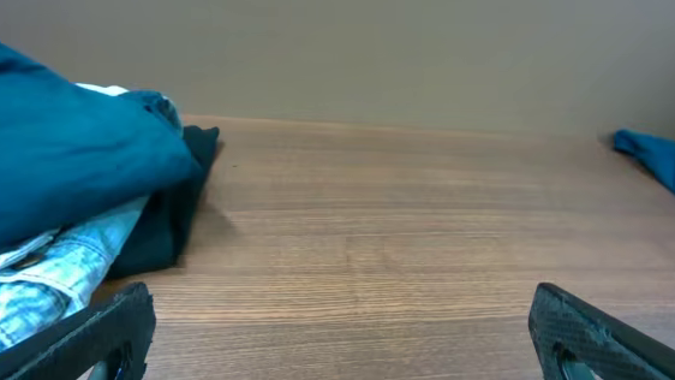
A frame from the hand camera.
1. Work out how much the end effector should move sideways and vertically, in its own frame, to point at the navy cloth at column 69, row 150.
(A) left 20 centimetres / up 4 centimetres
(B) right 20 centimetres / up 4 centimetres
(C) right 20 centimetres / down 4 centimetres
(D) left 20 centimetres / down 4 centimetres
(D)
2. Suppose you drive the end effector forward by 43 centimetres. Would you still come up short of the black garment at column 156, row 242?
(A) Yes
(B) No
(B)
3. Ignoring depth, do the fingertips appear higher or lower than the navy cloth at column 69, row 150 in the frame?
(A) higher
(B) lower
(B)
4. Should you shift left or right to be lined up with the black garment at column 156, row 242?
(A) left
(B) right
(A)
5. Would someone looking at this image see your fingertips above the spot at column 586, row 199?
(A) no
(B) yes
(A)
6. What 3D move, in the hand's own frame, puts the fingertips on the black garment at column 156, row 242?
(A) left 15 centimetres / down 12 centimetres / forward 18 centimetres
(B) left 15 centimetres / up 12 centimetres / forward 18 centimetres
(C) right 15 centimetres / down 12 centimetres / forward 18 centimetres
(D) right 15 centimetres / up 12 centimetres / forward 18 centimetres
(A)
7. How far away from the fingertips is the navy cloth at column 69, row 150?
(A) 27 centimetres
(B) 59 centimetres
(A)
